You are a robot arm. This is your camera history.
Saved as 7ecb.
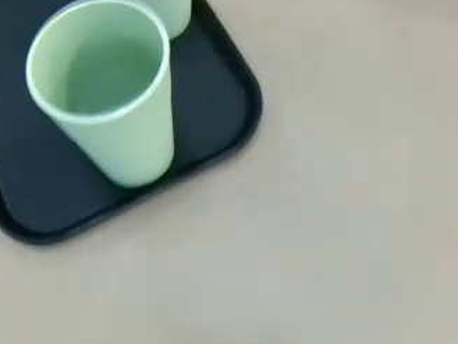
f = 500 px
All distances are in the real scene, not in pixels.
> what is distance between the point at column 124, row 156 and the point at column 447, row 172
Around 293 mm, point to point.
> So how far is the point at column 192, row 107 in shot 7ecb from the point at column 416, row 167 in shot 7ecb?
About 211 mm, straight-line.
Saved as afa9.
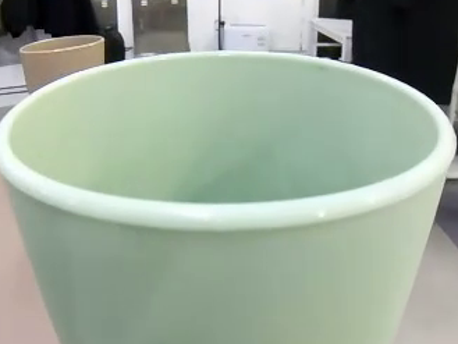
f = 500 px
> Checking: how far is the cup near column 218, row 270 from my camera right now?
56 mm, roughly.
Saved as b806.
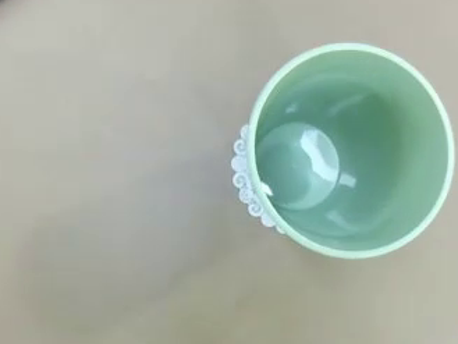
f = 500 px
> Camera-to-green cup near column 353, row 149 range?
323 mm or so.
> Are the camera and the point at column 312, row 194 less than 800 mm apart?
Yes.
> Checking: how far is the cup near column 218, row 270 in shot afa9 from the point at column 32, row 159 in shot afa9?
That's roughly 48 mm.
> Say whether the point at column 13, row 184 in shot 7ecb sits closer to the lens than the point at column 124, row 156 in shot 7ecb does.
No.
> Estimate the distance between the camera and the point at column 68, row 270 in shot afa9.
Estimated at 64 mm.
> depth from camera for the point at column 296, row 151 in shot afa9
118 mm.
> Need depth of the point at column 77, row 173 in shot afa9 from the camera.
102 mm, roughly.
